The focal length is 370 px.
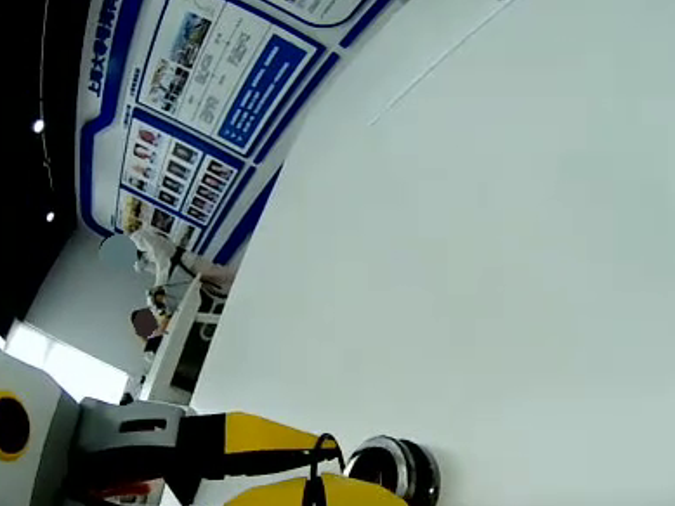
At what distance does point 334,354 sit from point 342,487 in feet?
0.53

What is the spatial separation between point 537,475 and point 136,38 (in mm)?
2847

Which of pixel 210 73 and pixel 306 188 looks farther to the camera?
pixel 210 73

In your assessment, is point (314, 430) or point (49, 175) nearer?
point (314, 430)

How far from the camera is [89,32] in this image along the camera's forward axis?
1.86 metres

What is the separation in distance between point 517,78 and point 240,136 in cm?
268.9

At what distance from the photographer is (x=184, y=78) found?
2.25m

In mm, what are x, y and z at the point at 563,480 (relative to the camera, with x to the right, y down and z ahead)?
(71, 66, 80)

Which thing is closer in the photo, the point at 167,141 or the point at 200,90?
the point at 200,90

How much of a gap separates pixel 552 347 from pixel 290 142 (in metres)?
2.72

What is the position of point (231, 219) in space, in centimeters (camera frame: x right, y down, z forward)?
(-99.8, -33.7, 339.6)

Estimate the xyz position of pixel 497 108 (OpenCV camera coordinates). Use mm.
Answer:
(108, -101, 220)

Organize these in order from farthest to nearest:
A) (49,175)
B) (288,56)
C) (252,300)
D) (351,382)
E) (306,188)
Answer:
(49,175)
(288,56)
(306,188)
(252,300)
(351,382)

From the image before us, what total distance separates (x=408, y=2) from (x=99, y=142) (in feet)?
10.07

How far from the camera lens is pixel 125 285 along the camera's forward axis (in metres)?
3.81

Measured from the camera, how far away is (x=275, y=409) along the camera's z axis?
279 millimetres

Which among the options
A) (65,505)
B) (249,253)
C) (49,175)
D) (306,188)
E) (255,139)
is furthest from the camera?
(49,175)

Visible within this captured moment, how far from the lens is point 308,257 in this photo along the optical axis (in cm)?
40.4

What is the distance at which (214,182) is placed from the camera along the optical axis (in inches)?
120.44

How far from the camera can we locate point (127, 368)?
3.47m

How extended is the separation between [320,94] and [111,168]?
2.16 metres

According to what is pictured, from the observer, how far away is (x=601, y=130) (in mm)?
133

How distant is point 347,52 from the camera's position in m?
2.03
